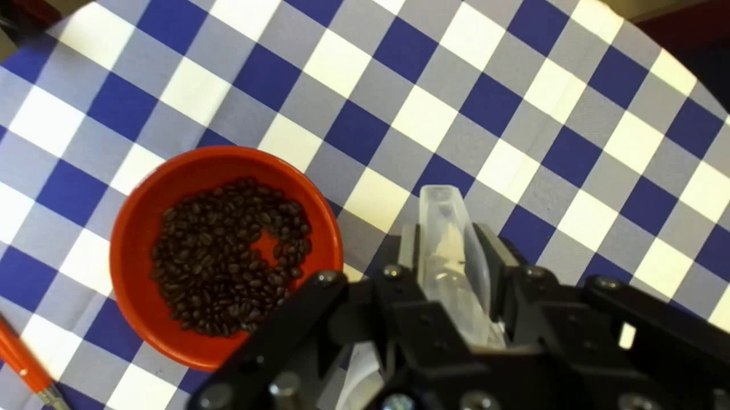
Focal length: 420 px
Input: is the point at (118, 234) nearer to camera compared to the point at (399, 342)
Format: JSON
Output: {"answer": false}
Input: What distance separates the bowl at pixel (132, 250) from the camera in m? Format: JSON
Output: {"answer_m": 0.305}
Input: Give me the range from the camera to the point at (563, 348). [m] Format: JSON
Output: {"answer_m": 0.090}
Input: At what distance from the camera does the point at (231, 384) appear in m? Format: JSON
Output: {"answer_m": 0.084}
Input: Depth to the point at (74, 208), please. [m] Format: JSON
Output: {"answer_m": 0.345}
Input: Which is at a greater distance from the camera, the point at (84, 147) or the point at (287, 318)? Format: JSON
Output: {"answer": "point at (84, 147)"}
